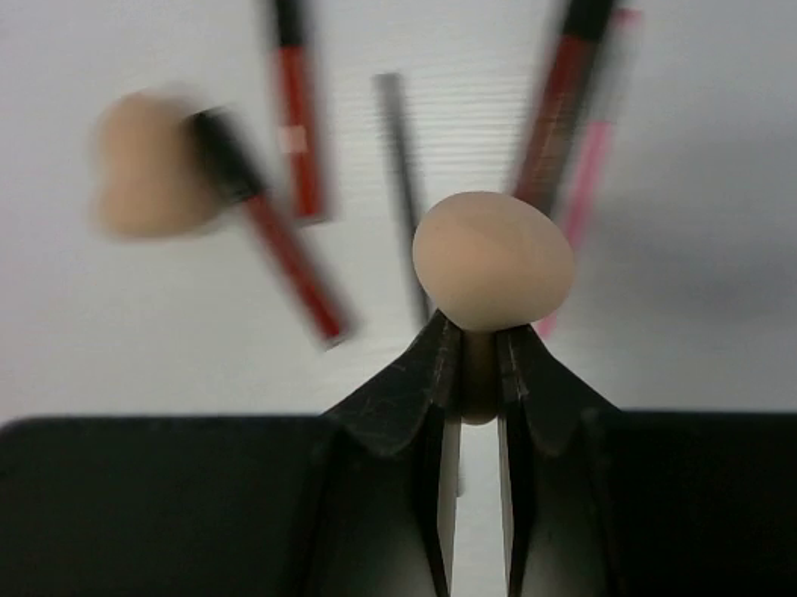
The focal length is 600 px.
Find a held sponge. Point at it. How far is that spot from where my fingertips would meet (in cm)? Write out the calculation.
Where the fingertips would meet: at (478, 318), depth: about 14.9 cm
Held sponge: at (492, 259), depth: about 11.9 cm
Ahead = object depth - fingertip depth = 11.9 - 14.9 = -3.0 cm
Right of the fingertips: about 0.3 cm
Down from the fingertips: about -1.6 cm
Total distance = sqrt(ahead^2 + right^2 + down^2) = sqrt((-3.0)^2 + 0.3^2 + (-1.6)^2) = 3.4 cm
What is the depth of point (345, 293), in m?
0.234
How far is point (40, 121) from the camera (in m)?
0.254
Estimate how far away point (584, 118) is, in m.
0.206
